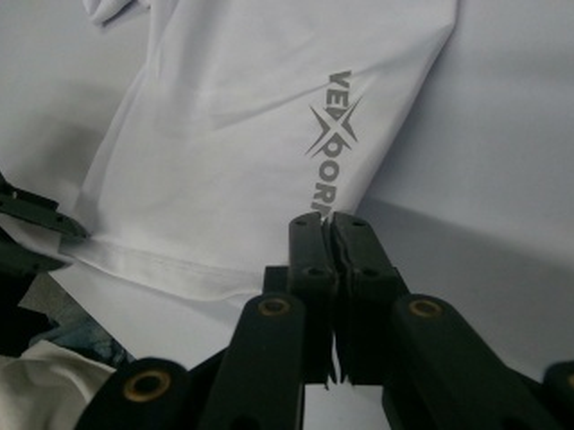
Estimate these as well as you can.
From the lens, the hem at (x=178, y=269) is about 6.9 inches away.
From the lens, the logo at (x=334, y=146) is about 5.8 inches away.
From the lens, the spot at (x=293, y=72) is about 6.7 inches away.
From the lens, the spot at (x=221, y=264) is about 6.4 inches away.
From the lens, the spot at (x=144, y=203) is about 8.0 inches away.
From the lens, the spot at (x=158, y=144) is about 8.3 inches away.
